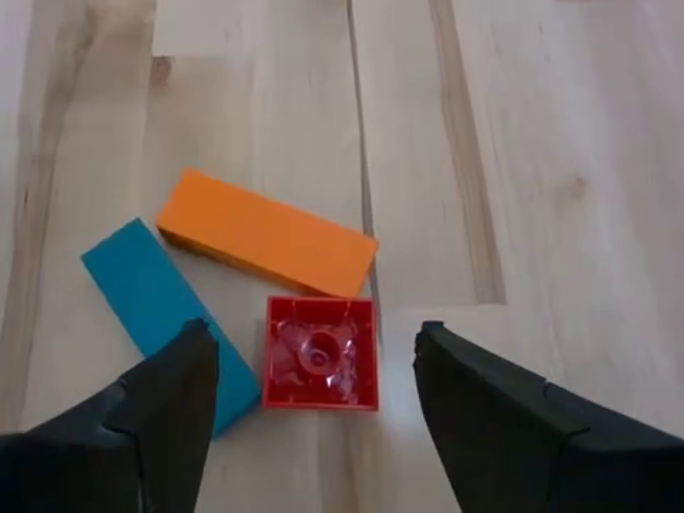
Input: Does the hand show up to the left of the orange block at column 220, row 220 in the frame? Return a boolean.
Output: False
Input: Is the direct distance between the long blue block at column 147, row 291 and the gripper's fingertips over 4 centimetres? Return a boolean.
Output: True
